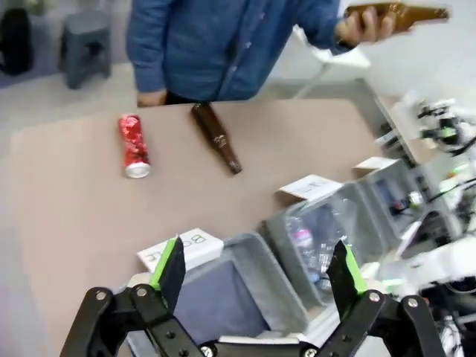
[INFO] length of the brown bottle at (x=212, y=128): 17 cm
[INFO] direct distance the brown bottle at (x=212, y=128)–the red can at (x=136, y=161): 18 cm
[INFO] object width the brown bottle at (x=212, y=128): 4 cm
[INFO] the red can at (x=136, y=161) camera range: 45 cm
